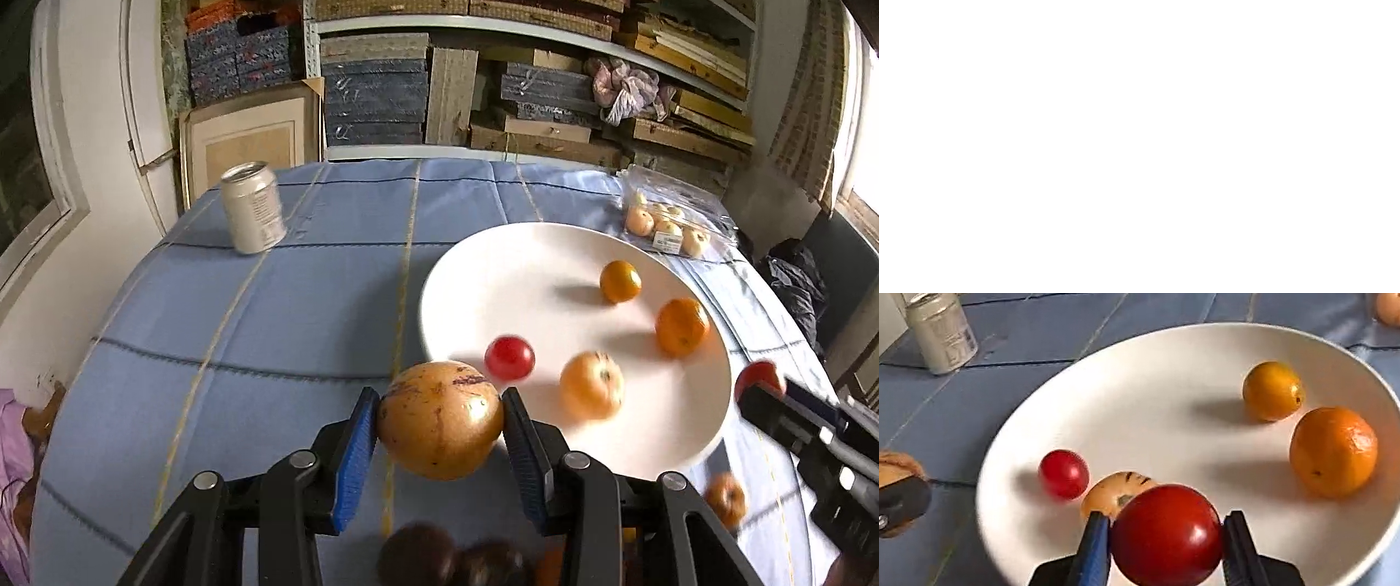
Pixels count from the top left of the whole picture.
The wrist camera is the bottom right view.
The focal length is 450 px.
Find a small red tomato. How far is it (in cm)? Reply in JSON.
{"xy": [1063, 474], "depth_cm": 25.8}
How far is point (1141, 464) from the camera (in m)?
0.290
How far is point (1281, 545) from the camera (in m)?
0.221
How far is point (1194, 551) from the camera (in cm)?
10.9
